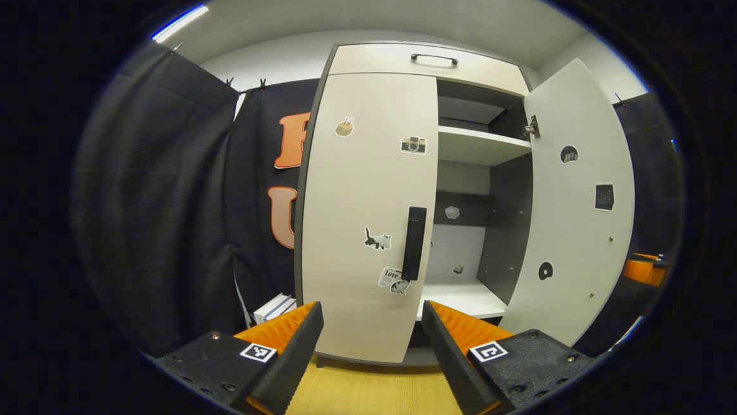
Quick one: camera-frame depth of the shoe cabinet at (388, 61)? 38.3 cm
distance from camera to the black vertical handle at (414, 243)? 35.2 cm
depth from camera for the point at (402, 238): 38.4 cm
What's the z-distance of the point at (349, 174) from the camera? 39.6 cm
